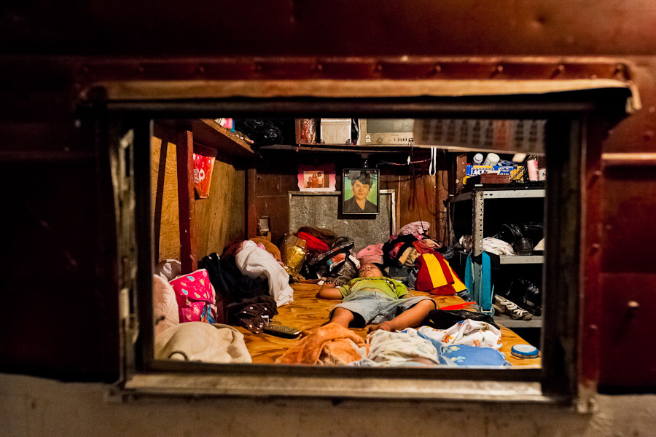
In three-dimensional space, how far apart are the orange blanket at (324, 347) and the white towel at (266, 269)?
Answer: 0.88 m
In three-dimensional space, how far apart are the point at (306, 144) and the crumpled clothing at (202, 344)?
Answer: 2.17 m
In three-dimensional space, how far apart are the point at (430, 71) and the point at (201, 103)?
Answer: 0.63 m
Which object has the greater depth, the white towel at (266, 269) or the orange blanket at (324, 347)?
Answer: the white towel
